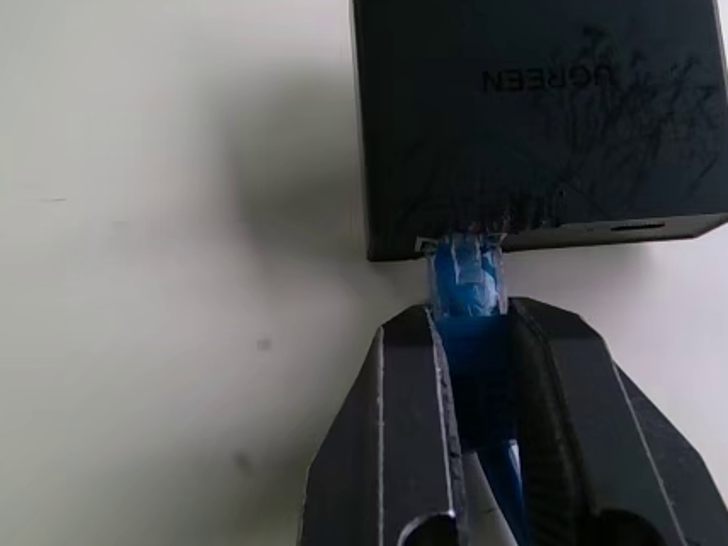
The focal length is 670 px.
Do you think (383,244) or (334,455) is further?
(383,244)

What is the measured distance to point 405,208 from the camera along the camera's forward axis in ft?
0.30

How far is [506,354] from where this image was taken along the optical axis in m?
0.09

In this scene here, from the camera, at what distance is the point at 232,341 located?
0.11m

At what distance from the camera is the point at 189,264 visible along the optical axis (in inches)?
4.33

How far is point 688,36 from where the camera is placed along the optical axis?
95 mm

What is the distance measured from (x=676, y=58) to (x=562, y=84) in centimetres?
1.9

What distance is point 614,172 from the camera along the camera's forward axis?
0.09m

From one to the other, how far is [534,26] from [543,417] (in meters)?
0.05

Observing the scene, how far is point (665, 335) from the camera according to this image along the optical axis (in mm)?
108

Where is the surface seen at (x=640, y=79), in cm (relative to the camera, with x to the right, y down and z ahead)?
(3.8, -2.7, 9.3)

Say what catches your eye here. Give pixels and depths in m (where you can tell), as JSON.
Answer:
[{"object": "blue cable", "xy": [463, 281]}, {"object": "black box", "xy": [546, 92], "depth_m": 0.090}]

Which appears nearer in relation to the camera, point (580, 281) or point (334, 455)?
point (334, 455)

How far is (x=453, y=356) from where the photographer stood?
3.67 inches

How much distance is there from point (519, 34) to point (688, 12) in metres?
0.03

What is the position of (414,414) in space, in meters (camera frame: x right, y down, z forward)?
(0.005, 0.015, 0.069)

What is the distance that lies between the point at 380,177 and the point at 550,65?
27 mm
